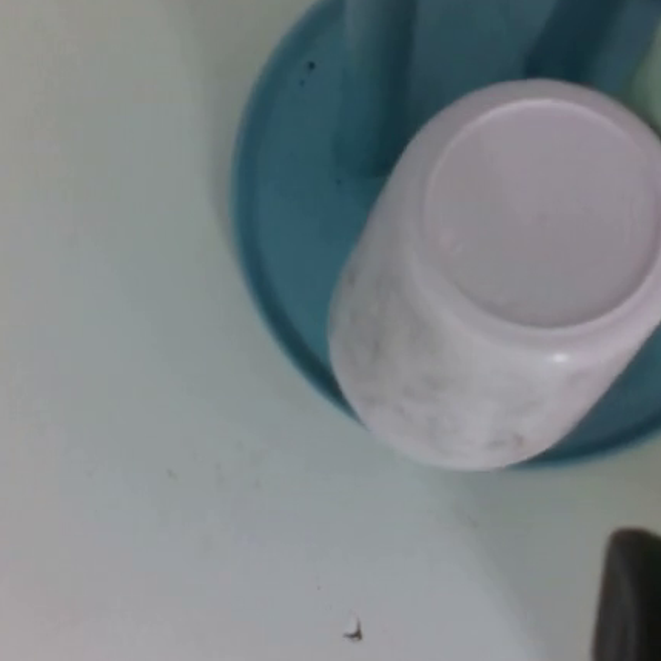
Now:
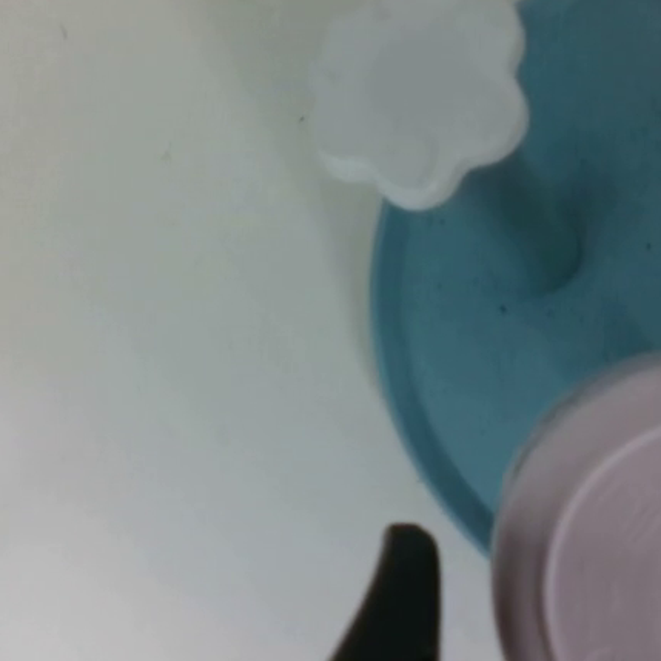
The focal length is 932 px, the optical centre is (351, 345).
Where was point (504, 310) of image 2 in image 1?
[341, 179]
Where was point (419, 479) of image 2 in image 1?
[243, 304]
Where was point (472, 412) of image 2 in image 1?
[300, 253]
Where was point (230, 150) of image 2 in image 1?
[126, 4]
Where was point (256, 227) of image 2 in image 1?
[138, 72]
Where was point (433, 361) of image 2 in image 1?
[276, 208]
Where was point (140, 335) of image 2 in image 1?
[4, 140]
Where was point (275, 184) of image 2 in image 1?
[162, 41]
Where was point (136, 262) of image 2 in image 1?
[14, 76]
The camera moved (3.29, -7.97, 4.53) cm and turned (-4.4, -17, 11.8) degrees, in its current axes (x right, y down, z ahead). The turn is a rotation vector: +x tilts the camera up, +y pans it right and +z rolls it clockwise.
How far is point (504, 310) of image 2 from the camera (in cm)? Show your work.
Same point in image 1: (341, 179)
Lens distortion: small
With the camera's turn undone = (341, 179) rotated by (4.4, 17, -11.8) degrees = (581, 73)
Shift in y = 73 - 310 = -237 px
Pixels from centre = 73 - 345 = -272 px
Depth = (focal length * move down - pixels from centre * move ahead) / shift = (932 * (-7.97) - (-272) * 4.53) / (-237) = (-7428.04 - (-1232.16)) / (-237) = -6195.88 / (-237) = 26.1 cm
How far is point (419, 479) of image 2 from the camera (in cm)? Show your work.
Same point in image 1: (243, 304)
Lens distortion: small
With the camera's turn undone = (243, 304) rotated by (4.4, 17, -11.8) degrees = (506, 226)
Shift in y = 226 - 479 = -253 px
Pixels from centre = 226 - 345 = -119 px
Depth = (focal length * move down - pixels from centre * move ahead) / shift = (932 * (-7.97) - (-119) * 4.53) / (-253) = (-7428.04 - (-539.07)) / (-253) = -6888.97 / (-253) = 27.2 cm
